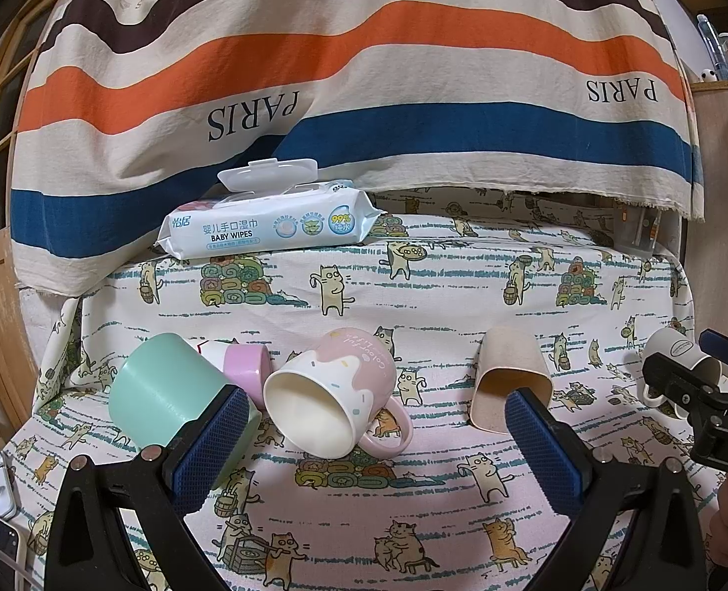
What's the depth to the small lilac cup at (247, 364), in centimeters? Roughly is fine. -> roughly 25 centimeters
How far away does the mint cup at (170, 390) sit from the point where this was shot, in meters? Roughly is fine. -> roughly 0.16 meters
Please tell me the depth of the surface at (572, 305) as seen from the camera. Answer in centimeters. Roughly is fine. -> roughly 32 centimeters
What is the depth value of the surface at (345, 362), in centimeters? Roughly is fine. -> roughly 22 centimeters
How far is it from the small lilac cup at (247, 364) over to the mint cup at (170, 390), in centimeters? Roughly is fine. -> roughly 9 centimeters
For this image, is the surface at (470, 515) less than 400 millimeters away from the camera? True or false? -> true
